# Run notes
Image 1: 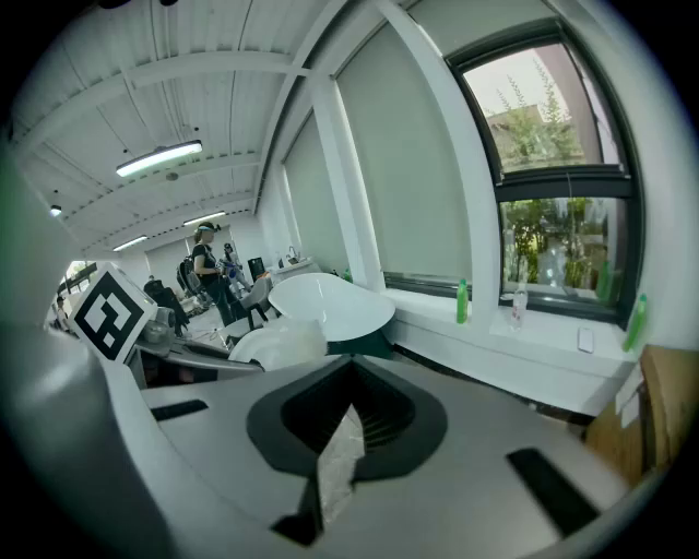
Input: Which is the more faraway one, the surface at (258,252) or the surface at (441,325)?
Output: surface at (258,252)
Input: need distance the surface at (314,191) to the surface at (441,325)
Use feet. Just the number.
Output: 6.2
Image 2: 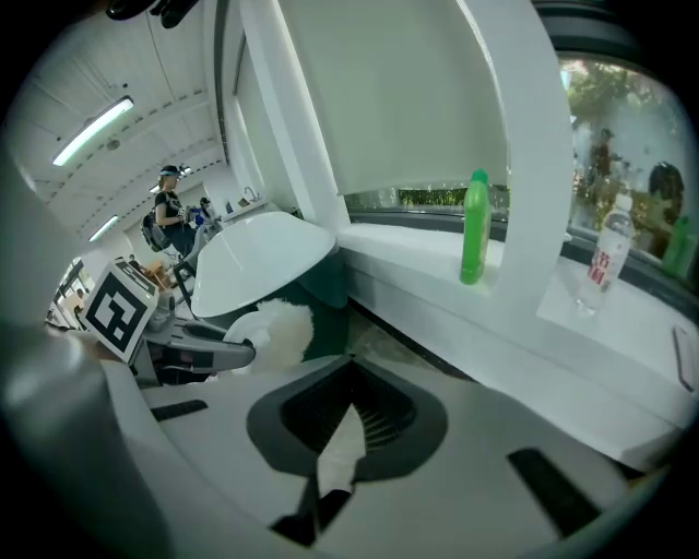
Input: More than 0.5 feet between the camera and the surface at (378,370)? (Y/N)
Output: N.
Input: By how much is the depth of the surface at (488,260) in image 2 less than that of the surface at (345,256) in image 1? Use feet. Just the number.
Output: 4.4
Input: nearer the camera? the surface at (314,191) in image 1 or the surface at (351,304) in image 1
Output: surface at (351,304) in image 1
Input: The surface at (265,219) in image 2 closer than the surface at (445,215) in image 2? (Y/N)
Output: N.
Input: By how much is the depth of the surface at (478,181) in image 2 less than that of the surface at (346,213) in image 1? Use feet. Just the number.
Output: 3.3
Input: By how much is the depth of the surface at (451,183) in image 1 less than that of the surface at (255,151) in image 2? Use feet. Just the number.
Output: 3.0
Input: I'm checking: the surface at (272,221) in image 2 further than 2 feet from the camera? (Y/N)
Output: Y.
